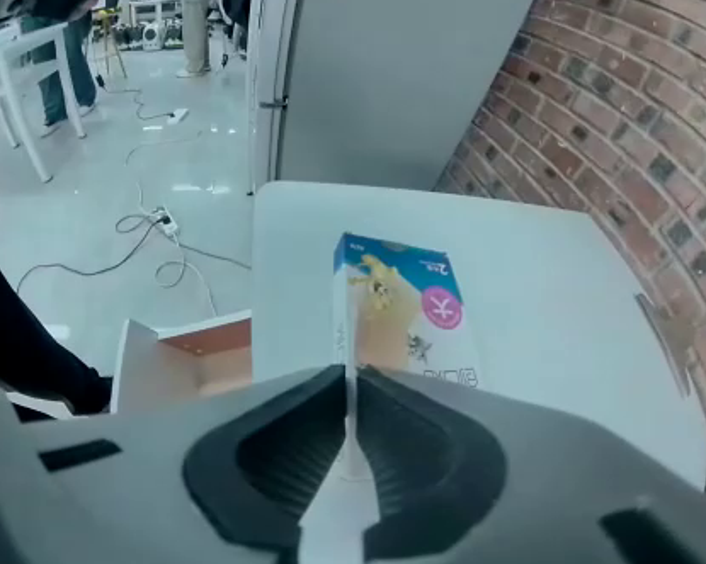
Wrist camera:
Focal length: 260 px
the point at (327, 304) observed depth (meters):
0.169
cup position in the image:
No cup visible
range to the small blue packet (meters):
0.155
